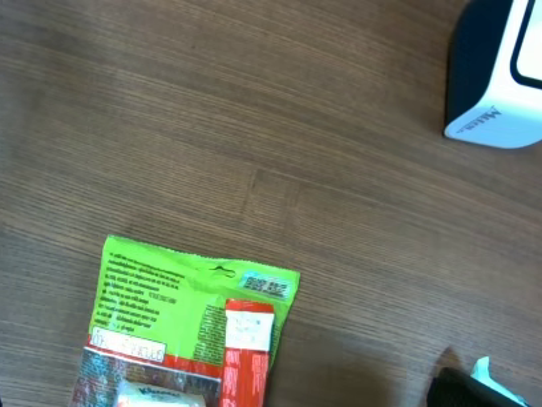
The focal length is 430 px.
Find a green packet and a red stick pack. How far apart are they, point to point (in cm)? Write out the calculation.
Green packet: pixel (166, 287), depth ≈ 28.7 cm
Red stick pack: pixel (243, 373), depth ≈ 28.2 cm
Gap across the image ≈ 7.5 cm
Depth gap = 28.7 - 28.2 = 0.5 cm
Straight-line distance = √(gap across the image² + depth gap²) = √(7.5² + 0.5²) = 7.5 cm
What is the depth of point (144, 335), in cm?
27.8
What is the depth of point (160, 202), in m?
0.312
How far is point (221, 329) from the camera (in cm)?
29.0
